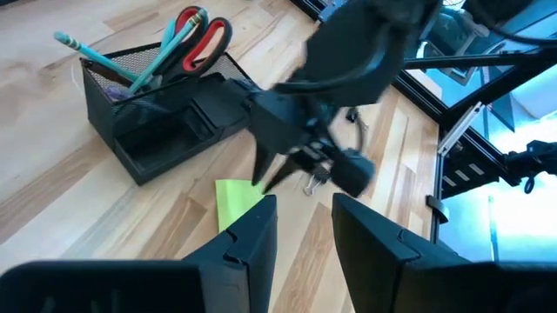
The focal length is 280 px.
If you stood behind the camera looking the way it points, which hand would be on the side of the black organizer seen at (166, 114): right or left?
Left
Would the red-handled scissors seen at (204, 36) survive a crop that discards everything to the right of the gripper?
Yes
